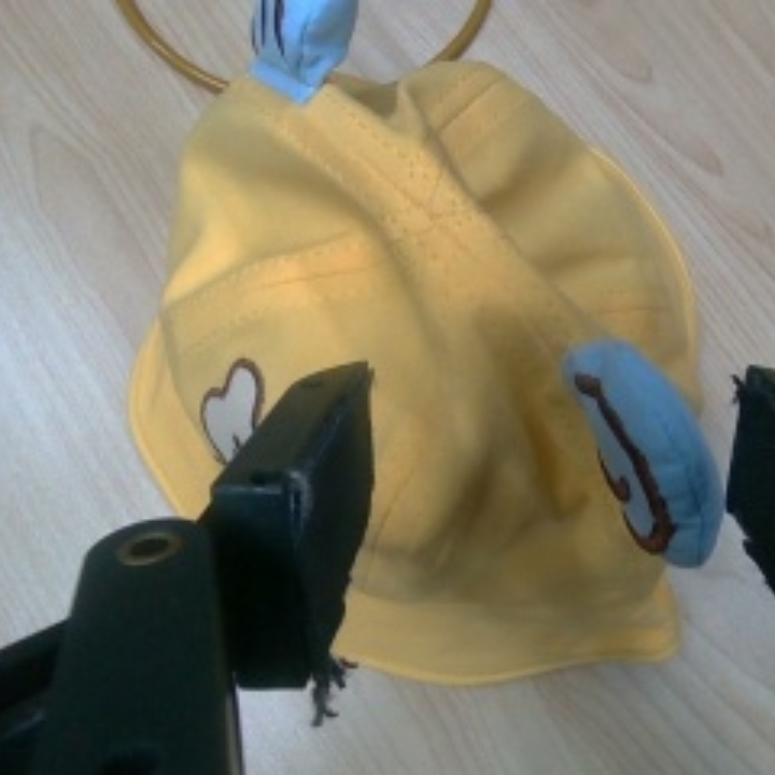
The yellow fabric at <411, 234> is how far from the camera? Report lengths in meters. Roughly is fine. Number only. 0.13
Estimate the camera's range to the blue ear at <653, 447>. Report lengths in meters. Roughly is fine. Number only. 0.11
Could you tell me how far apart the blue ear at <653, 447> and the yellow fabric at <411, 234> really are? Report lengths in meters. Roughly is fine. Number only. 0.06
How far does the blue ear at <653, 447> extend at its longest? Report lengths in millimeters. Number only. 42
